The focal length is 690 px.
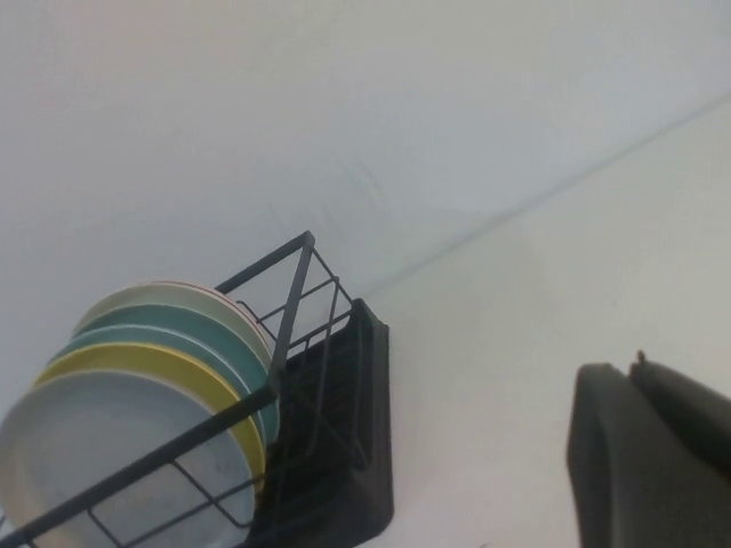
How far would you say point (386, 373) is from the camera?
0.64 meters

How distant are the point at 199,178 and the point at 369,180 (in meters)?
0.19

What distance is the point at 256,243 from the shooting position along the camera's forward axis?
79.5 centimetres

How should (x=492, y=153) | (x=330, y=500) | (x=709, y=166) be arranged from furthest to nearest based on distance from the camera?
1. (x=492, y=153)
2. (x=709, y=166)
3. (x=330, y=500)

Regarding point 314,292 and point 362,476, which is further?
point 314,292

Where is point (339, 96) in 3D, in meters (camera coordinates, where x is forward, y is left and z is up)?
(0.720, 0.017, 0.194)

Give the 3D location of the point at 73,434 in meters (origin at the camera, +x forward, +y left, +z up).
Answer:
(0.495, 0.201, -0.109)

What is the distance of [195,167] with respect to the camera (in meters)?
0.75

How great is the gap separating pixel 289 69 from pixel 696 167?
0.40 metres

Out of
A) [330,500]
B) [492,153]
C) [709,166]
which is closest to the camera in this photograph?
[330,500]

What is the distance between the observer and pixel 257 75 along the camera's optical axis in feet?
2.33

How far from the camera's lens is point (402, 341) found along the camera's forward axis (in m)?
0.68

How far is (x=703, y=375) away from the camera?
0.41 metres

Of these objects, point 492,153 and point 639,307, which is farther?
point 492,153

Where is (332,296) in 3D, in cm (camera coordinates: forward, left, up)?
(79.5, 2.7, -1.7)

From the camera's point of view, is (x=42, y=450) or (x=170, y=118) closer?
(x=42, y=450)

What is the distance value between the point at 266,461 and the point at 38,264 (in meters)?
0.43

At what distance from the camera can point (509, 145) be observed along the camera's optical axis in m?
0.74

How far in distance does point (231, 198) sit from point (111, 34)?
0.20 m

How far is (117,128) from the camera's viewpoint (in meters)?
0.73

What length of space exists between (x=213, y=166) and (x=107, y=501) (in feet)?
1.26

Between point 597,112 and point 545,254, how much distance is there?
0.18 meters

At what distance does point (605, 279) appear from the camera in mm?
561
